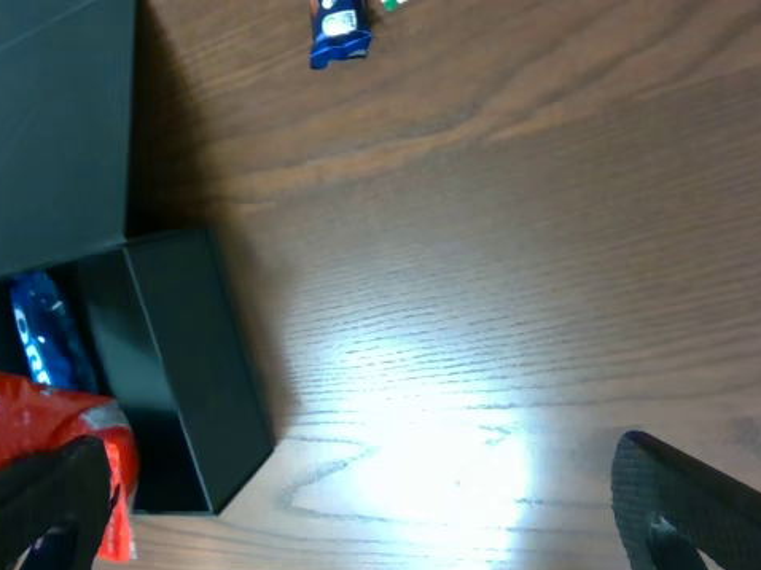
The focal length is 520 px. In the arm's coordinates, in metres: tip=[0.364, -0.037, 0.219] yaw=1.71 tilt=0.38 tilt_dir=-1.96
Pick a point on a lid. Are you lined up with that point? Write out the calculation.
Lid: at (31, 198)
Where the gripper would land: (482, 255)
Offset right in the picture ≈ -0.285 m
Offset up in the picture ≈ 0.029 m
Picture right, in the arm's axes = (cos(yaw), sin(yaw)) = (cos(1.71), sin(1.71)) = (-0.139, 0.990)
Picture up, in the arm's axes = (-sin(yaw), cos(yaw)) = (-0.990, -0.139)
Move = offset right * picture right + offset up * picture up = -0.285 * (-0.139, 0.990) + 0.029 * (-0.990, -0.139) = (0.011, -0.286) m
Target = tip + move = (0.364, -0.037) + (0.011, -0.286) = (0.375, -0.323) m
Distance to move = sqrt(0.011^2 + (-0.286)^2) = 0.286 m
Lined up (within 0.02 m)? 0.286 >= 0.02, so no
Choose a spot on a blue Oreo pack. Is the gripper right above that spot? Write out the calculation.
Blue Oreo pack: at (51, 344)
Where the gripper would land: (482, 255)
Offset right in the picture ≈ -0.319 m
Offset up in the picture ≈ -0.087 m
Picture right, in the arm's axes = (cos(yaw), sin(yaw)) = (cos(1.71), sin(1.71)) = (-0.139, 0.990)
Picture up, in the arm's axes = (-sin(yaw), cos(yaw)) = (-0.990, -0.139)
Move = offset right * picture right + offset up * picture up = -0.319 * (-0.139, 0.990) + (-0.087) * (-0.990, -0.139) = (0.130, -0.304) m
Target = tip + move = (0.364, -0.037) + (0.130, -0.304) = (0.494, -0.341) m
Distance to move = sqrt(0.130^2 + (-0.304)^2) = 0.331 m
Lined up (within 0.02 m)? 0.331 >= 0.02, so no
